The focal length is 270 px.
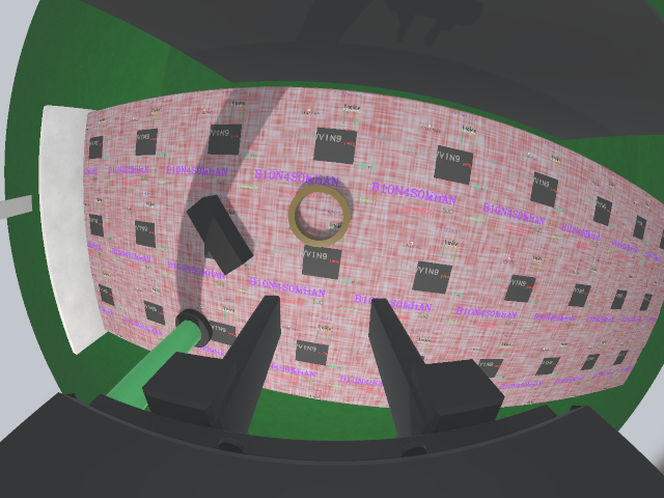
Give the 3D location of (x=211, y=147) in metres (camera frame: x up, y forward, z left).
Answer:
(0.179, 0.422, 0.214)

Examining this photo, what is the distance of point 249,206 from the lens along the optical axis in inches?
17.47

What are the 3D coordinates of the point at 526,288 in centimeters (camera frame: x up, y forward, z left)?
(-7.8, 43.0, -38.1)

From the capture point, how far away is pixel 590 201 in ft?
1.199

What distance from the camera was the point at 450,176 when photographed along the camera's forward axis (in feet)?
1.300

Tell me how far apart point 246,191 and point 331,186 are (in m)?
0.146

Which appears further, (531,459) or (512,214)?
(512,214)

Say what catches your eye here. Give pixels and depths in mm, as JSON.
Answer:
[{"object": "block", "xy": [219, 233], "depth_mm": 410}]

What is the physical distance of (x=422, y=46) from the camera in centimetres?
61.7

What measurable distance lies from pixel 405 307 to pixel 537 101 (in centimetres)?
98.2

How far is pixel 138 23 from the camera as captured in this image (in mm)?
441

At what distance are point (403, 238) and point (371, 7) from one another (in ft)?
1.865

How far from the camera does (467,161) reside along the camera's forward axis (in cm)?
38.6

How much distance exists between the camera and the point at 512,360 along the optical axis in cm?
47.5

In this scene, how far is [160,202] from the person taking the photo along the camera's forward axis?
460 millimetres

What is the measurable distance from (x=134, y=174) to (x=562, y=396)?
124.2 centimetres

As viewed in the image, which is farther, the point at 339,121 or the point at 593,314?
the point at 593,314

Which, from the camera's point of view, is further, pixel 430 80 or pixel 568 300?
pixel 430 80
